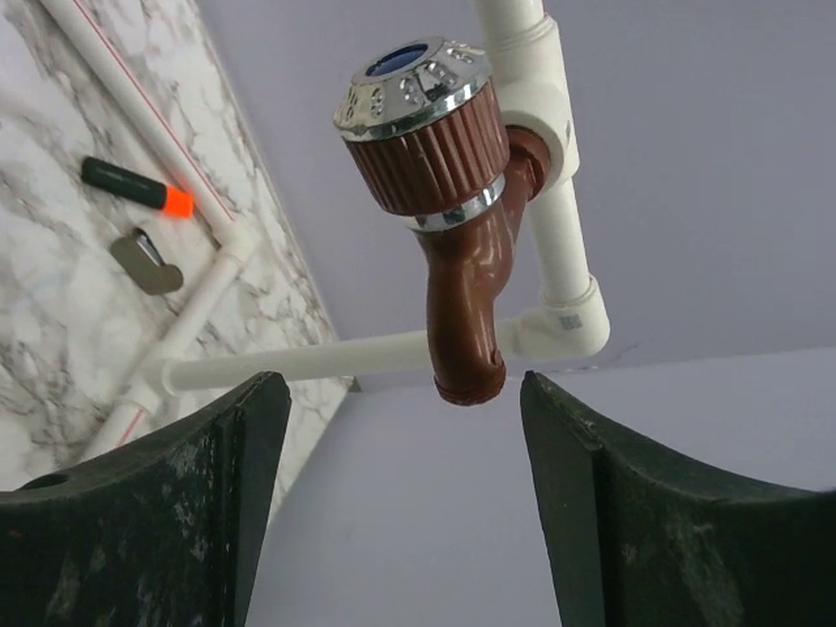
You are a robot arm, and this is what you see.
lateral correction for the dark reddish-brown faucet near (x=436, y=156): right by 1 centimeter
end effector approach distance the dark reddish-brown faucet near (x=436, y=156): 2 centimeters
